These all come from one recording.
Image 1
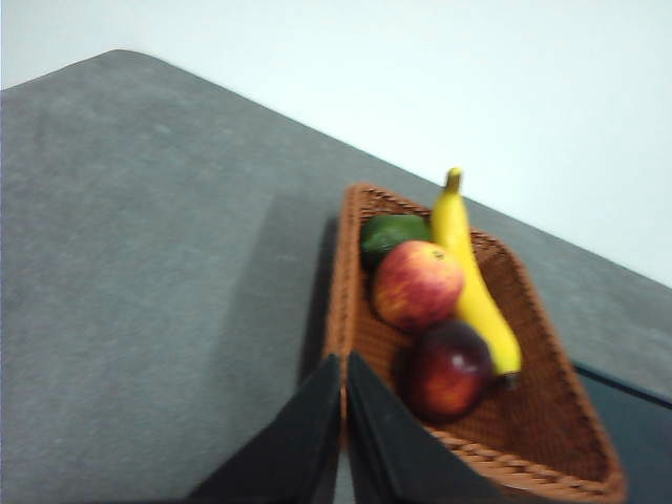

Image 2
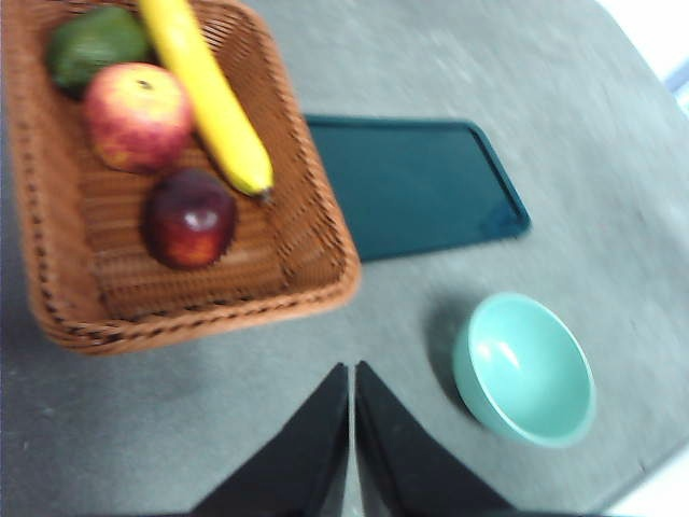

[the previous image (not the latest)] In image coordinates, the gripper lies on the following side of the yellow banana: left.
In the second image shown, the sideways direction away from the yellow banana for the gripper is right.
